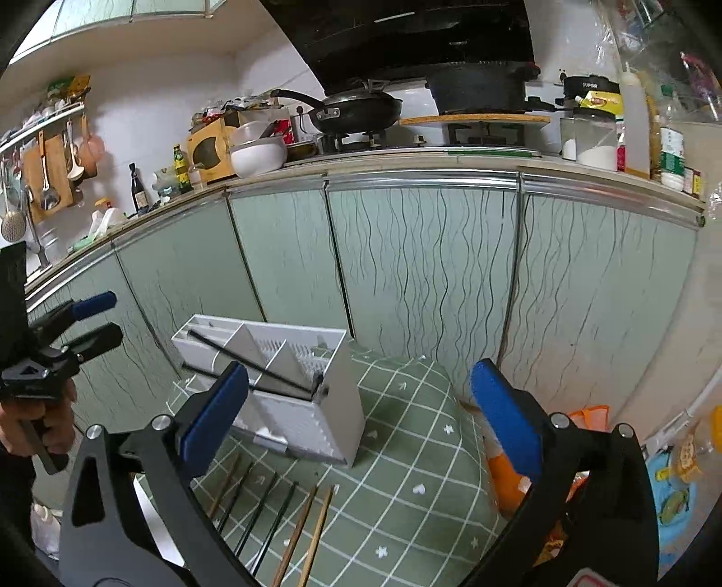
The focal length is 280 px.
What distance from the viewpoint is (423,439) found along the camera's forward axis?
1.123ft

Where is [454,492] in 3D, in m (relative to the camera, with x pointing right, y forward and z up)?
(0.120, 0.260, -0.253)

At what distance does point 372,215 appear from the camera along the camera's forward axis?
2.046 ft

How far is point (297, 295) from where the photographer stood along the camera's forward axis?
925 millimetres

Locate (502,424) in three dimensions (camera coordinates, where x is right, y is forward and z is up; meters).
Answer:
(0.052, 0.082, -0.049)

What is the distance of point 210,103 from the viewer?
1015 mm

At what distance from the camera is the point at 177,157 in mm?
1077

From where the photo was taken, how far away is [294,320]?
101.6 centimetres

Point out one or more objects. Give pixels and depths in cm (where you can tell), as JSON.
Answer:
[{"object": "holder", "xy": [316, 420], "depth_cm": 25.0}, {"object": "black chopstick", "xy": [253, 366], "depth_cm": 26.4}, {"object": "orange bag", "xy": [510, 474]}]

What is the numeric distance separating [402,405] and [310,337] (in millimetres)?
200

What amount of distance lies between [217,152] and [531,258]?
4.051 ft

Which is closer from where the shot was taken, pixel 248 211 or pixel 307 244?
pixel 307 244

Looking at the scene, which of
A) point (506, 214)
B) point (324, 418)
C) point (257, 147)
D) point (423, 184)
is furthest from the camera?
point (257, 147)

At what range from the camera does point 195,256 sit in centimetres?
82.0

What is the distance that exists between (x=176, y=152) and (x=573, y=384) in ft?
5.990

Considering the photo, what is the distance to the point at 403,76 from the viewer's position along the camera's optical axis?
2.801ft

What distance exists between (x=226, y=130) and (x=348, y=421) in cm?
120.4

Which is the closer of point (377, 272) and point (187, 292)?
point (377, 272)
